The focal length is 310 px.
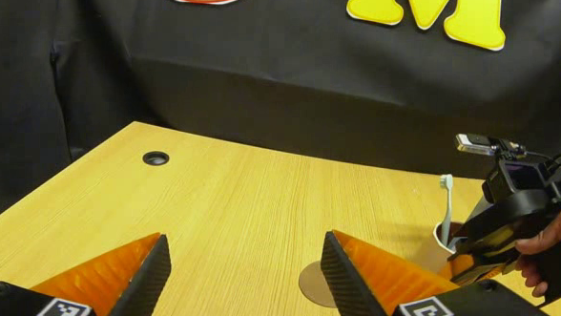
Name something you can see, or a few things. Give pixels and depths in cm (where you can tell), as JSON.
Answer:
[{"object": "coaster", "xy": [314, 283], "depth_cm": 36.4}, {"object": "black cloth wall", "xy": [264, 81], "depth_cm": 59.5}, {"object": "toothbrush", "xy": [447, 219]}]

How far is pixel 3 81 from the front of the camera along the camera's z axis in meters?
0.44

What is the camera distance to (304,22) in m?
0.53

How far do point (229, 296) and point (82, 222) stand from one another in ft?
0.75

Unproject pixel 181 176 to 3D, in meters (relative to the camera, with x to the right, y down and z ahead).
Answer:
(-0.174, 0.040, 0.521)

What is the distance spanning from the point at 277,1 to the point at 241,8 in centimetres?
7.2

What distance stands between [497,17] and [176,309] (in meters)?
0.78

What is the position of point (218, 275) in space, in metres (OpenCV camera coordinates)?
(-0.073, 0.166, 0.346)

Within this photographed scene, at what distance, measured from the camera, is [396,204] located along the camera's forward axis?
0.57 metres

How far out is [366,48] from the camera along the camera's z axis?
544 mm

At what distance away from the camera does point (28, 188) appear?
60.5cm

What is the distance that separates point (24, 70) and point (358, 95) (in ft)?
2.44

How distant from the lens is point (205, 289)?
322mm

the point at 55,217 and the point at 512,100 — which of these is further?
the point at 512,100

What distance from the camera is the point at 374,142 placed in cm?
65.7

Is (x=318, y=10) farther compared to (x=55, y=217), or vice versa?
(x=318, y=10)

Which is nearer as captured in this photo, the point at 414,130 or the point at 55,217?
the point at 55,217

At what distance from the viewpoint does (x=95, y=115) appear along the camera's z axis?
0.66 meters
